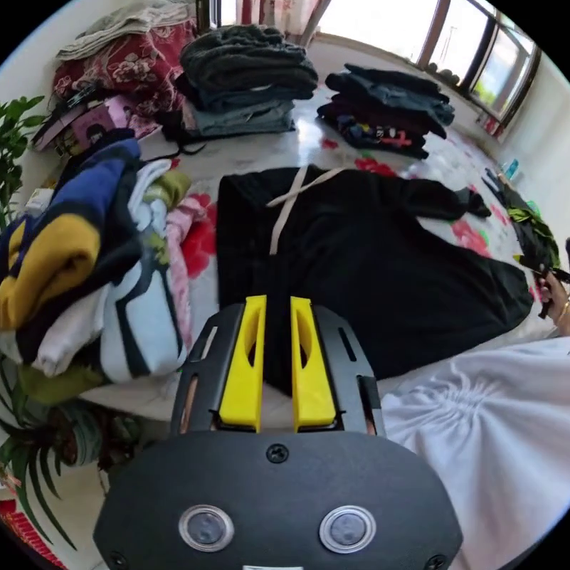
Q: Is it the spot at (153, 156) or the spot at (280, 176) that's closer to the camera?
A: The spot at (280, 176).
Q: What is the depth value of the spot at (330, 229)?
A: 15.2 inches.
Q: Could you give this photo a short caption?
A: Sorting and folding laundry by a window
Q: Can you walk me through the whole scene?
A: A black garment with a pale drawstring lies spread out on a white surface with red flowers, just beyond a dark gripper with yellow jaws. Folded stacks of dark clothes sit at the back, and a looser, colourful pile is on the left near some green plants. Bright windows light the room, and part of a person's hand shows at the right edge.
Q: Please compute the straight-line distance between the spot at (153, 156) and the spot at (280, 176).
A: 17.9 inches.
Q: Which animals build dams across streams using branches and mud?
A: Beavers build dams out of branches and mud.
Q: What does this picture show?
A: A gripper with yellow jaws is held over a black garment spread on a flowery surface, with piles of clothes around it.
